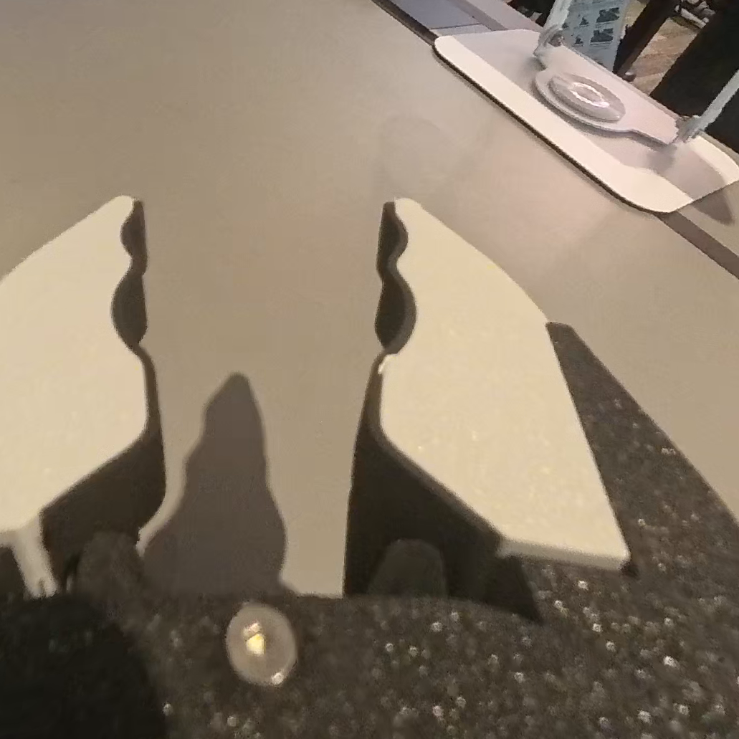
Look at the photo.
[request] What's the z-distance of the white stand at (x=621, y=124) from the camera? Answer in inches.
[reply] About 18.2 inches
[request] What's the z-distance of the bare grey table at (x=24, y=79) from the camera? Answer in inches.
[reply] About 10.4 inches
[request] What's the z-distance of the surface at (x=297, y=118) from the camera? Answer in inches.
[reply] About 13.1 inches
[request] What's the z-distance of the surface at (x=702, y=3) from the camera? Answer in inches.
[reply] About 134.6 inches
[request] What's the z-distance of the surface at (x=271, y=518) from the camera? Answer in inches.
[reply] About 8.0 inches
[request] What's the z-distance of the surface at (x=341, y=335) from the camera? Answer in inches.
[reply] About 10.1 inches
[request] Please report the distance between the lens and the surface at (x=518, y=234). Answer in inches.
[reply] About 13.6 inches
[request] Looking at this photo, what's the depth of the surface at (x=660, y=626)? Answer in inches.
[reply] About 2.6 inches
